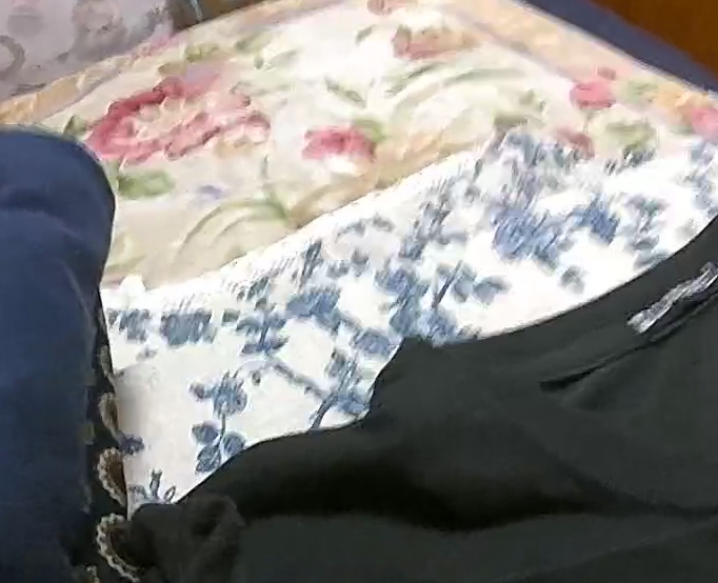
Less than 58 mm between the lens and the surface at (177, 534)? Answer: no
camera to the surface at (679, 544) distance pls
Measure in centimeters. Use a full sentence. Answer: The surface at (679, 544) sits 14.4 cm from the camera.
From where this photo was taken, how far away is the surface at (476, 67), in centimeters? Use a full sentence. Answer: The surface at (476, 67) sits 93.8 cm from the camera.
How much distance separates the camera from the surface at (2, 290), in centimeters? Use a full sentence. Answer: The distance from the camera to the surface at (2, 290) is 11.1 cm.
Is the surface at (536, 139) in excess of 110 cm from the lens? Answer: no
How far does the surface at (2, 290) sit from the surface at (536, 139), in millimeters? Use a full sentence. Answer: The vector from the surface at (536, 139) to the surface at (2, 290) has a length of 654 mm.
